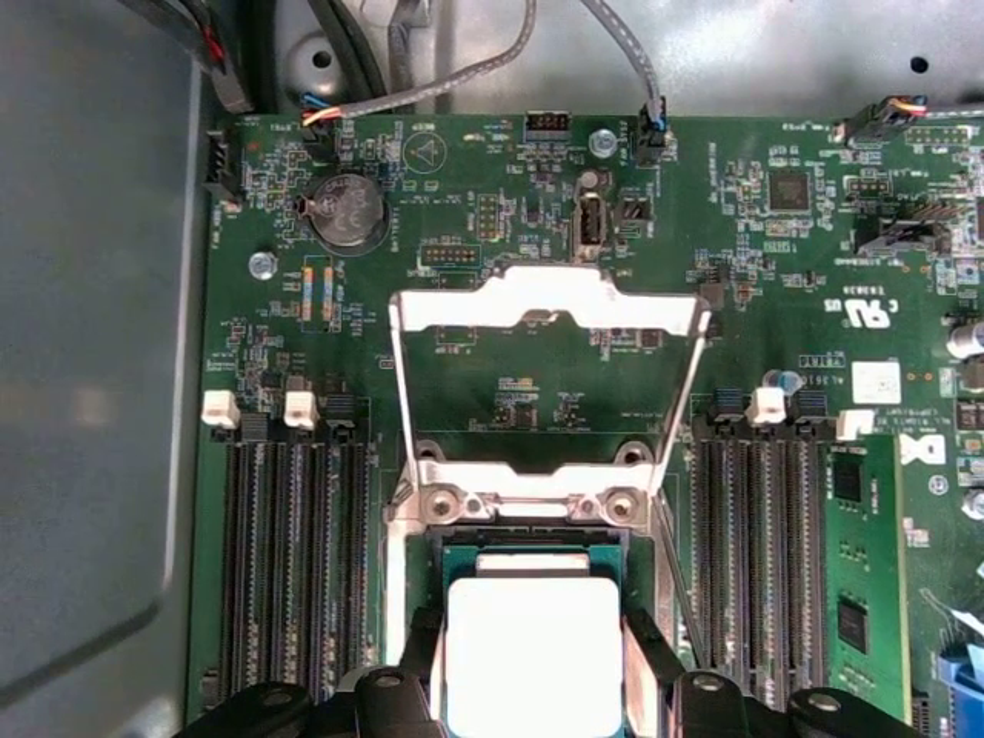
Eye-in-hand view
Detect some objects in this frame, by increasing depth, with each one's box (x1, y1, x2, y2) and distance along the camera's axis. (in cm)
1. gray cable: [581, 0, 661, 121], 12.6 cm
2. gray cable: [338, 0, 537, 118], 15.2 cm
3. green motherboard: [188, 114, 984, 735], 15.4 cm
4. black memory slot: [800, 443, 827, 687], 15.6 cm
5. black memory slot: [784, 441, 810, 690], 15.8 cm
6. black memory slot: [769, 441, 795, 709], 15.8 cm
7. black memory slot: [300, 446, 334, 703], 15.8 cm
8. black memory slot: [747, 443, 770, 701], 15.9 cm
9. black memory slot: [283, 444, 314, 686], 15.9 cm
10. black memory slot: [729, 440, 752, 692], 16.0 cm
11. black memory slot: [268, 444, 291, 681], 16.0 cm
12. black memory slot: [218, 444, 244, 701], 16.0 cm
13. black memory slot: [706, 443, 732, 669], 16.0 cm
14. black memory slot: [231, 446, 255, 692], 16.0 cm
15. black memory slot: [246, 443, 277, 686], 16.0 cm
16. black memory slot: [334, 438, 369, 678], 16.1 cm
17. black memory slot: [690, 441, 720, 653], 16.1 cm

